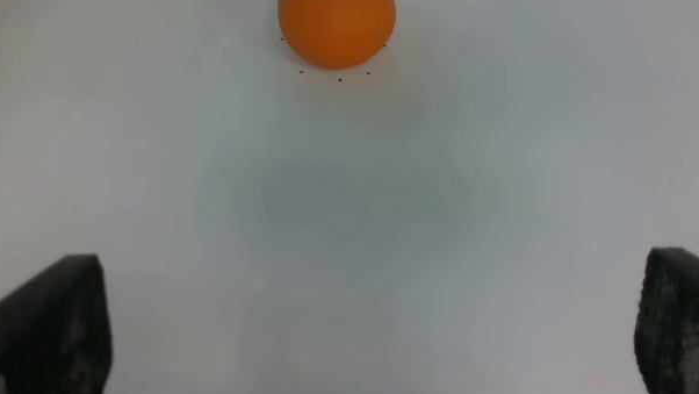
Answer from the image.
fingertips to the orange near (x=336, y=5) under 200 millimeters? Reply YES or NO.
NO.

